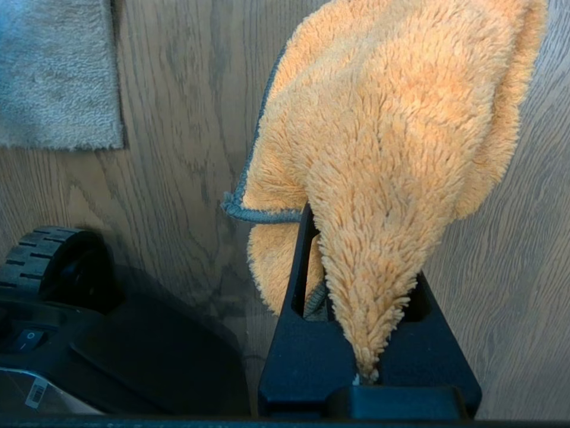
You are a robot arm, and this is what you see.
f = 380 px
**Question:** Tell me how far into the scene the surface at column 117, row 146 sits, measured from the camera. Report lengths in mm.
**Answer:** 469 mm.

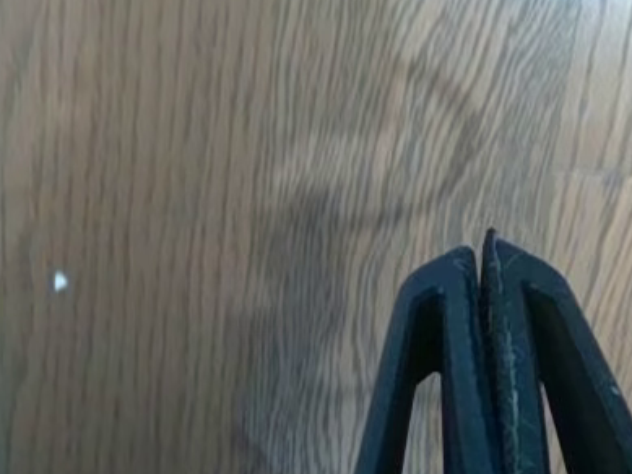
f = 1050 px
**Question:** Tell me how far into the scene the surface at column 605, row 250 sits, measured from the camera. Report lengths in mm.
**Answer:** 474 mm.

